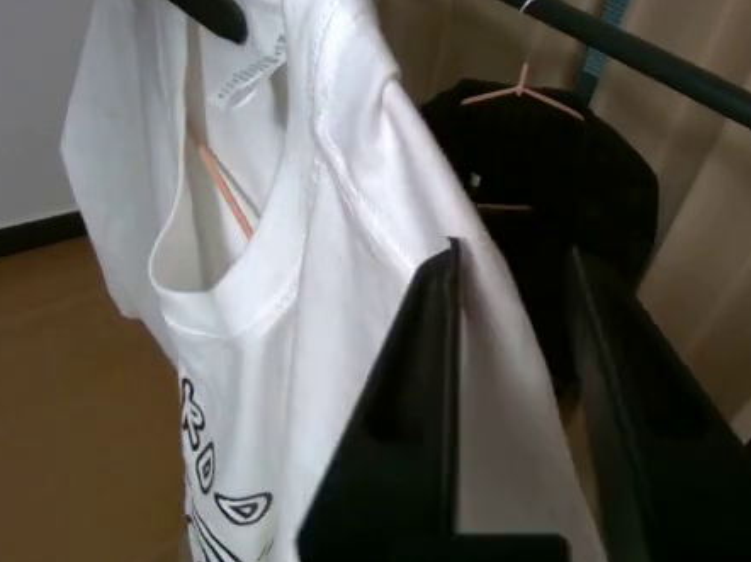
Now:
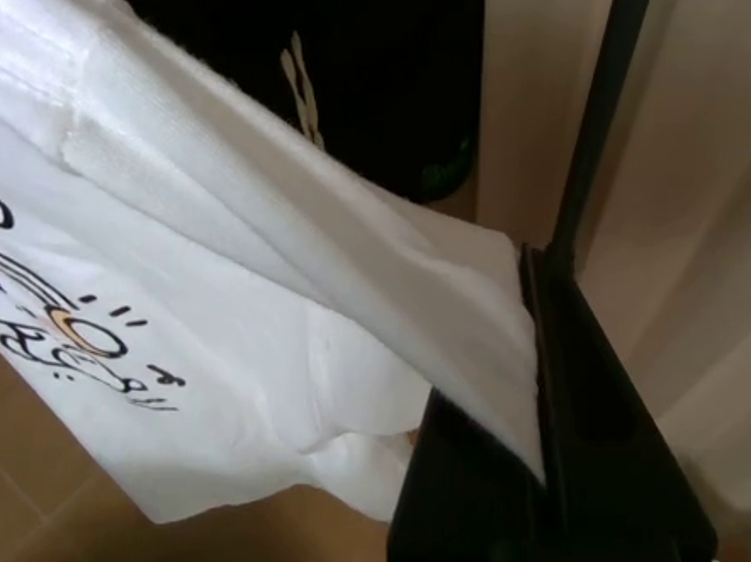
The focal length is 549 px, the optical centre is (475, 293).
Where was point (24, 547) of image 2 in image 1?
out of view
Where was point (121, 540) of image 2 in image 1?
out of view
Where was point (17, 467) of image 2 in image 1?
out of view
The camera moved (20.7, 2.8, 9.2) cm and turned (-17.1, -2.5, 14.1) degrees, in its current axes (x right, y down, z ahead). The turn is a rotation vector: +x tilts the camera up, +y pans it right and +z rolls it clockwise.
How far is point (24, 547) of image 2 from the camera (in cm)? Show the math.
Same point in image 1: out of view, so can't triangulate
Estimated depth ≈ 104.8 cm
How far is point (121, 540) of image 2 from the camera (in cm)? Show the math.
Same point in image 1: out of view, so can't triangulate
Estimated depth ≈ 106.2 cm
